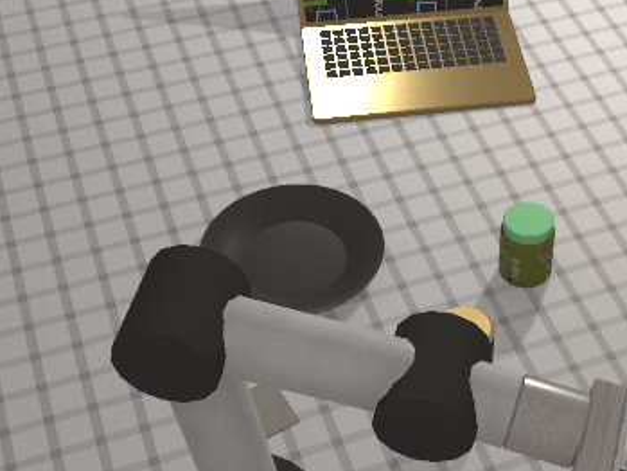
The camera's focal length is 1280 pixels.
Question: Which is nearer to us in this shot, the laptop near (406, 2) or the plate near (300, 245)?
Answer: plate

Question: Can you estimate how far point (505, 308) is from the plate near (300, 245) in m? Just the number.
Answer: 0.28

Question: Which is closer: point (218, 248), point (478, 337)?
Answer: point (478, 337)

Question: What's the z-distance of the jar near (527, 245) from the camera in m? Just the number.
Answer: 1.51

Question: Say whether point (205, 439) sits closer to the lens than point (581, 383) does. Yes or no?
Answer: yes

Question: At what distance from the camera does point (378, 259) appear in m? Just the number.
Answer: 1.58

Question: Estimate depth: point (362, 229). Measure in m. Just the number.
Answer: 1.63

